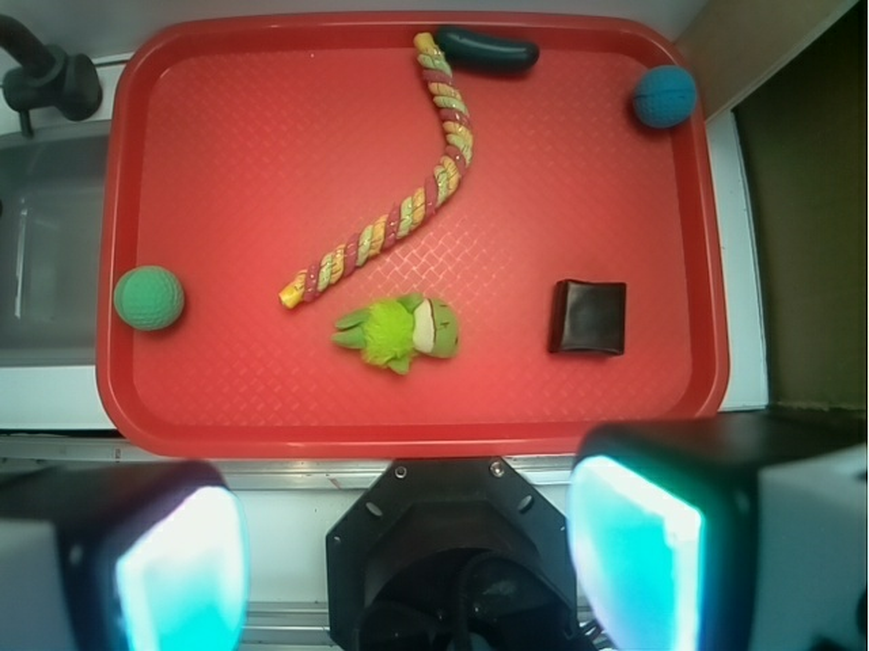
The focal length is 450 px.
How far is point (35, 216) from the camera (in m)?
0.314
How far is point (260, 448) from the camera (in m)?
0.282
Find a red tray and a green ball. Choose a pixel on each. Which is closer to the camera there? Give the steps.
Red tray: pixel (266, 134), depth ≈ 31.9 cm
Green ball: pixel (150, 294), depth ≈ 27.7 cm
Compare the depths: 27.7 < 31.9
Closer to the camera: green ball
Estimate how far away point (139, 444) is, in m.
0.277
